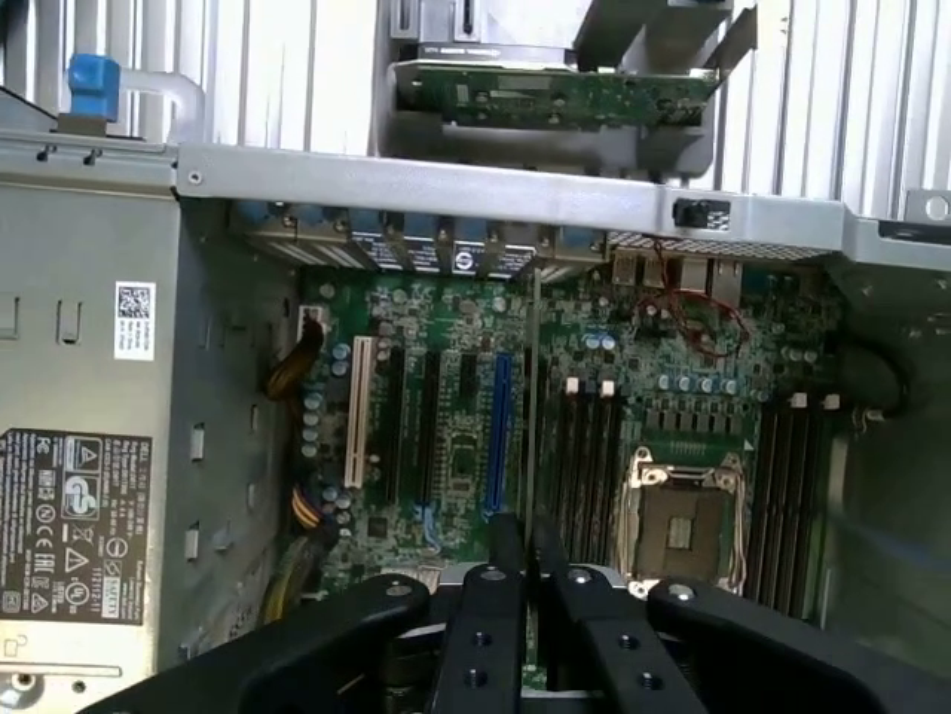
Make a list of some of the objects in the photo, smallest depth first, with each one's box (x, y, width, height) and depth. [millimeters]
blue plastic latch: [67, 54, 53, 68]; 192 mm
green circuit board: [397, 61, 321, 70]; 303 mm
green circuit board: [297, 268, 544, 324]; 339 mm

